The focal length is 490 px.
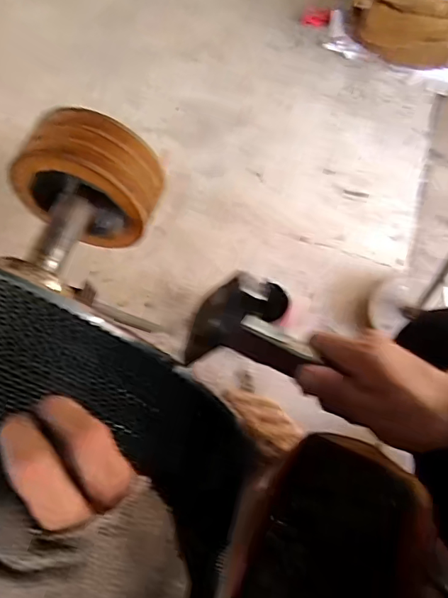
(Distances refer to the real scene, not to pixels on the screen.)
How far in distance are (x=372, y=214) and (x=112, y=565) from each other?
39.53 inches

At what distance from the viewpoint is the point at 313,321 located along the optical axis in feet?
3.237

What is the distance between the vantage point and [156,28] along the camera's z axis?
5.207 ft

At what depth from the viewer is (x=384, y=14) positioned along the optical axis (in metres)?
1.252

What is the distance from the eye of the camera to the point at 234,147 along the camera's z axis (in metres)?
1.222

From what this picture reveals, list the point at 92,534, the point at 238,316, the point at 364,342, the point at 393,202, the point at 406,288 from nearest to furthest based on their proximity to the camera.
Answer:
the point at 92,534 → the point at 238,316 → the point at 364,342 → the point at 406,288 → the point at 393,202

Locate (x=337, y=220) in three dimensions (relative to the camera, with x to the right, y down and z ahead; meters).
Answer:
(0.257, -0.179, 1.103)

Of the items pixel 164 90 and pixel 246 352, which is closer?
pixel 246 352

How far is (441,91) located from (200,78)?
64.1 centimetres

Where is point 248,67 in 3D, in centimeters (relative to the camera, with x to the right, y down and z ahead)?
(7.1, -66.6, 135.7)

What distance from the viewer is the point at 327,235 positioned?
42.72 inches

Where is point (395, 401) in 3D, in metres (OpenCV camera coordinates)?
(0.120, 0.070, 0.355)

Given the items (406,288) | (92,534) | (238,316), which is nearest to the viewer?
(92,534)

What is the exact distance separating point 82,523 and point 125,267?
892 millimetres

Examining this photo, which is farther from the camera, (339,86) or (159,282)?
(339,86)

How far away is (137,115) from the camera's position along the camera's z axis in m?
1.409

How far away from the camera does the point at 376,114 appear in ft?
4.109

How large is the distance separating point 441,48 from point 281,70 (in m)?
0.414

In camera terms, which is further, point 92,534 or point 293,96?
point 293,96

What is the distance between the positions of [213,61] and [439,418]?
126.7 cm

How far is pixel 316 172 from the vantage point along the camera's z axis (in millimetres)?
1187

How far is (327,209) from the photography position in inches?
44.33

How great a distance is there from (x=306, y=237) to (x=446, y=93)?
58.7 centimetres
